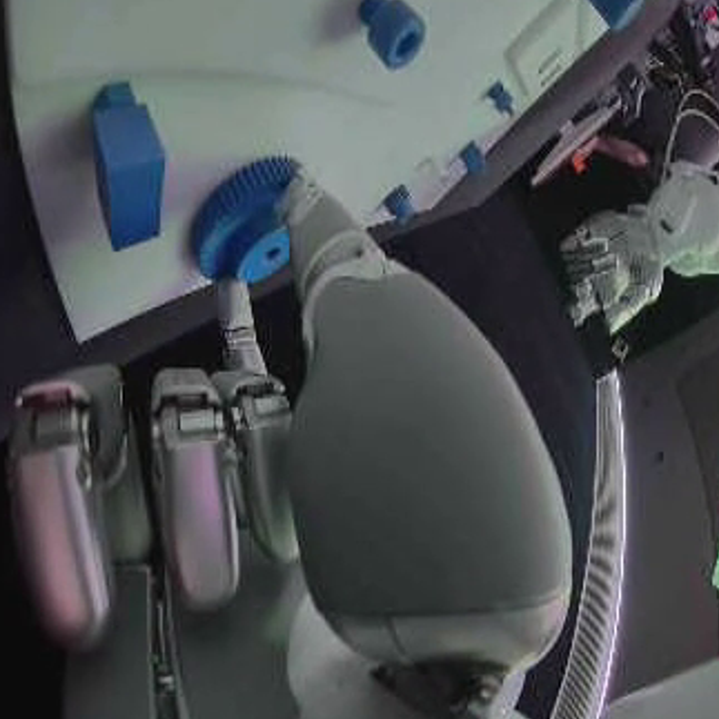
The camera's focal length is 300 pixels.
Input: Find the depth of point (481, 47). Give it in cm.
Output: 11.7 cm
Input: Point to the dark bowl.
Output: Not in this picture
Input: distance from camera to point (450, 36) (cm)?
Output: 9.6 cm
